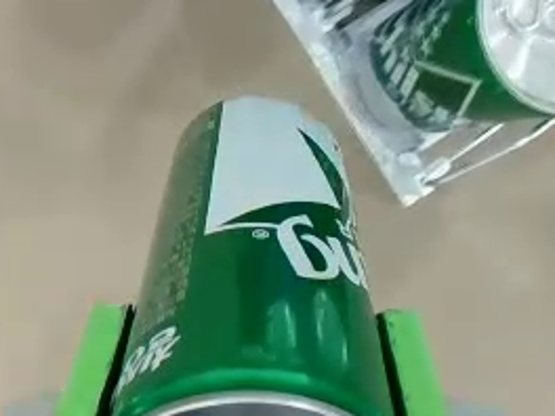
Which is closer: the dispenser at (398, 164), point (490, 19)?
=> point (490, 19)
Say which is more distant from the camera: point (503, 89) or point (49, 267).
=> point (49, 267)
Am I right that point (385, 248) is closer to the camera than point (251, 160), or not? Write 1 for yes and 0 for no.
=> 0
Tell me how far into the scene point (366, 169) sits, measured from the camera. (Unit: mm) Leave out the unit.
=> 333
Along the viewing direction, how far away is point (549, 246) in mm? Leave out the unit.
=> 350
If I drew a straight line from point (366, 169) to the dispenser at (398, 164), how long would it be in mm? Leave out the unit.
=> 14
